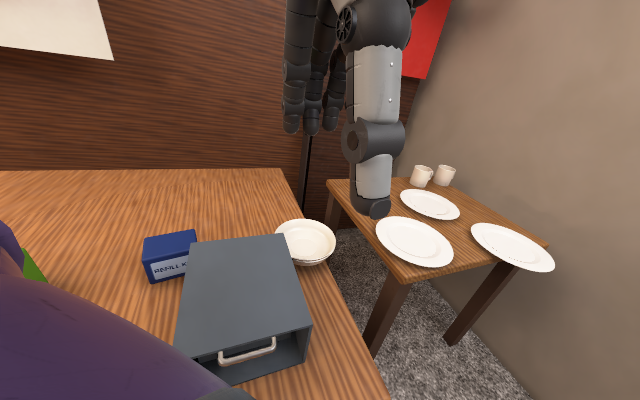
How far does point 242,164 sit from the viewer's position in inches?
61.47

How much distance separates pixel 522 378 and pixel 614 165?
108.8cm

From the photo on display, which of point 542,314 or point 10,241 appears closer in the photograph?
point 10,241

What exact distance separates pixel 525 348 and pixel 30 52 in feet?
8.83

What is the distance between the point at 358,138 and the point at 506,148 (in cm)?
140.1

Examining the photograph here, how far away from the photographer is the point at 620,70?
2.647 feet

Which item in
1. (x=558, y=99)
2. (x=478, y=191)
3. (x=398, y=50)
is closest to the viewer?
(x=398, y=50)

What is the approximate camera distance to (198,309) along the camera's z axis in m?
0.40

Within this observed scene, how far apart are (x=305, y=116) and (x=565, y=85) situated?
1.27 meters

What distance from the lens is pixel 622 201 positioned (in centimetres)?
82.0

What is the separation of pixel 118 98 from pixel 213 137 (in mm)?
468

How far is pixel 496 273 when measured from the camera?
3.347ft

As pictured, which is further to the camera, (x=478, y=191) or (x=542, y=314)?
(x=478, y=191)

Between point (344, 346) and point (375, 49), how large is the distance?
22.47 inches

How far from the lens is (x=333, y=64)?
28.5 cm

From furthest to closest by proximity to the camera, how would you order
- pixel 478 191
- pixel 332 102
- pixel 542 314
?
1. pixel 478 191
2. pixel 542 314
3. pixel 332 102

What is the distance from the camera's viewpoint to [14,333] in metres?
0.03

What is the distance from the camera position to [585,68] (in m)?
0.89

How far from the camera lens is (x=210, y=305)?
407mm

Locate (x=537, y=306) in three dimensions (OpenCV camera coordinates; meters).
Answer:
(1.037, 0.508, 1.074)

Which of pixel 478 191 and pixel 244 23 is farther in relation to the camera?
pixel 478 191

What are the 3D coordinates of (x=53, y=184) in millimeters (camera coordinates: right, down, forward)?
(-1042, -61, 881)

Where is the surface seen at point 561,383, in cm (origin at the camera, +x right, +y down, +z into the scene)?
(108.2, 82.2, 100.9)
